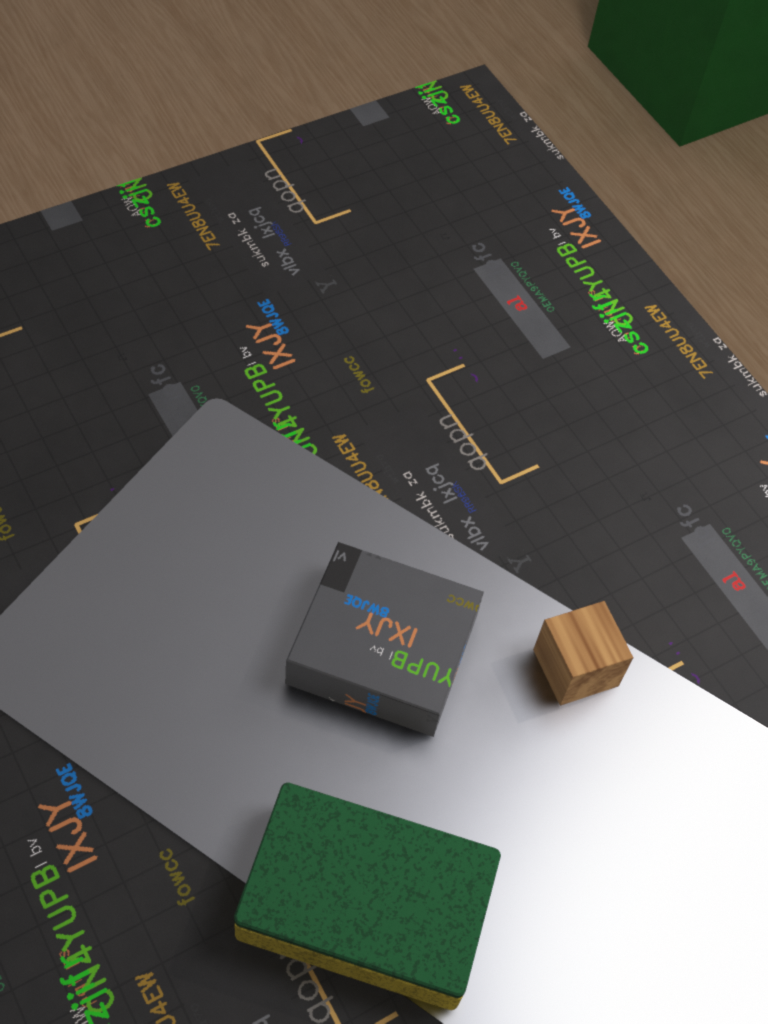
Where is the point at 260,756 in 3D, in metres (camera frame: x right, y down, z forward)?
(-0.061, 0.120, 0.678)

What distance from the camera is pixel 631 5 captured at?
2.13 m

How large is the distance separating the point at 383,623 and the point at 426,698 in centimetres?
4.5

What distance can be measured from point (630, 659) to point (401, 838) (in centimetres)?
14.8

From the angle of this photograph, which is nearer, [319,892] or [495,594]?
[319,892]

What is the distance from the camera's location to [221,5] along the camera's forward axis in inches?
89.23

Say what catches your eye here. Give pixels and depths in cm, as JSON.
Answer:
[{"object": "cube", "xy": [582, 653], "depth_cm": 68.4}]

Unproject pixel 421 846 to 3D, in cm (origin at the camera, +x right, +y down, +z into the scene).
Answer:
(1.7, 15.3, 62.9)

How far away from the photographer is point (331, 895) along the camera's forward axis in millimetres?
614

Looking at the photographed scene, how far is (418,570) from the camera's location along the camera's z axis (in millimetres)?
709

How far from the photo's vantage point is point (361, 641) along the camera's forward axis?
68.4 centimetres

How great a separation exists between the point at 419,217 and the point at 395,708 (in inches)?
13.88

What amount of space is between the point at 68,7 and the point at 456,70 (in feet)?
2.09

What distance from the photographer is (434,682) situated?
675 mm

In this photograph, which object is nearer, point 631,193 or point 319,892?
point 319,892

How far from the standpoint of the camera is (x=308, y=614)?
2.264 ft

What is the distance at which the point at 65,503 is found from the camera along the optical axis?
74.8cm

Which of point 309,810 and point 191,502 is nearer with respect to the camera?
point 309,810
